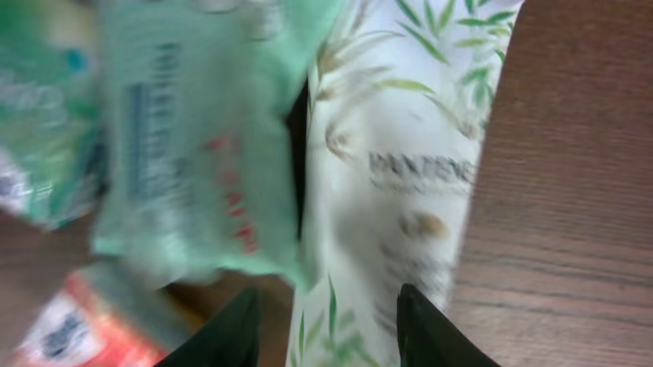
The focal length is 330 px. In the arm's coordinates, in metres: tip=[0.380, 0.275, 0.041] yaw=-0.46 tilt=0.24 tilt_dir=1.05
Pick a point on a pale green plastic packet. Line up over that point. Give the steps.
Pale green plastic packet: pixel (209, 61)
Where the gripper would land: (322, 268)
Gap right in the picture: about -0.030 m
Gap up in the picture: about 0.067 m
Picture right, in the arm's axes = (cos(yaw), sin(yaw)) = (cos(-0.46), sin(-0.46)) = (0.896, -0.444)
Picture up, in the arm's axes = (-sin(yaw), cos(yaw)) = (0.444, 0.896)
Move = gap right * picture right + gap up * picture up = -0.030 * (0.896, -0.444) + 0.067 * (0.444, 0.896) = (0.003, 0.073) m
Target = tip + move = (0.380, 0.275) + (0.003, 0.073) = (0.383, 0.348) m
Length of the move = sqrt(0.003^2 + 0.073^2) = 0.073 m
Lined up before the move (within 0.02 m)? 0.073 >= 0.02, so no
